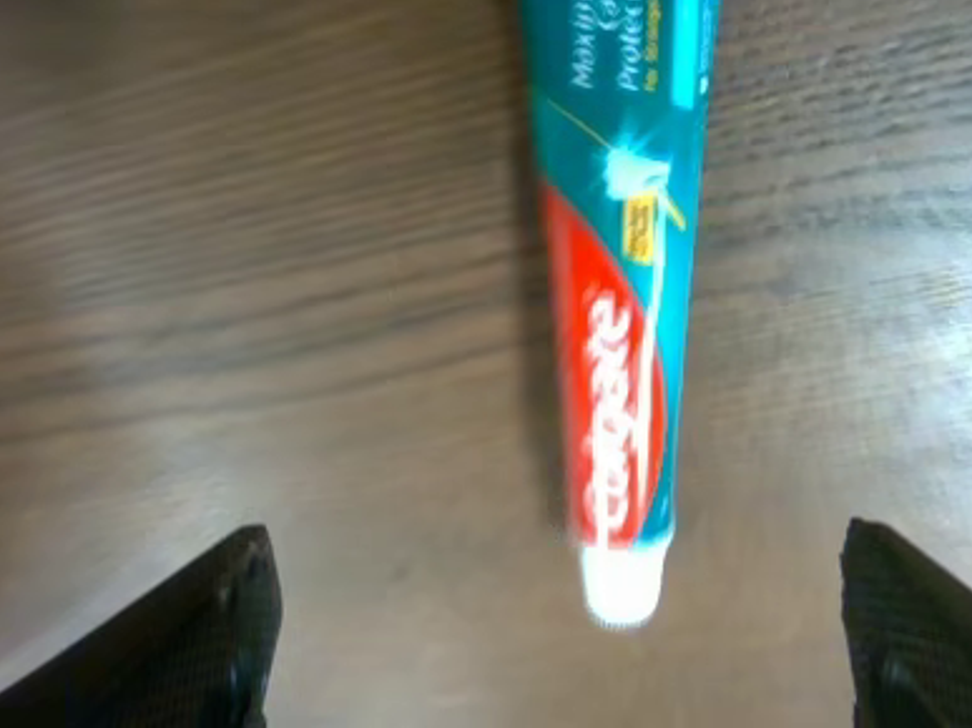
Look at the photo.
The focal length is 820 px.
In the gripper's frame of reference, is the tube located at (621,224) up or down from the jaws' axis, and how much? Reply in plain English.

Should be 0.025 m up.

left or right of the gripper, the tube located at (621,224)? Reply in plain English.

For the tube located at (621,224), it's right.

Would a 0.02 m advance of the TCP along its approach vector fall short of the tube located at (621,224)?

yes

